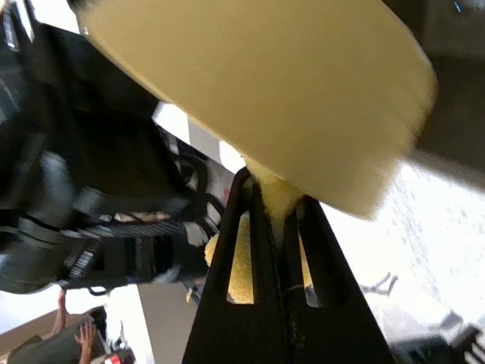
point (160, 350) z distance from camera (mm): 1578
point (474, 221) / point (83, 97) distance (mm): 236
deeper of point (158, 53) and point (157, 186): point (157, 186)
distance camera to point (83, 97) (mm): 196
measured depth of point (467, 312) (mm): 289
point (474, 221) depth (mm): 263
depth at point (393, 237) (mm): 322
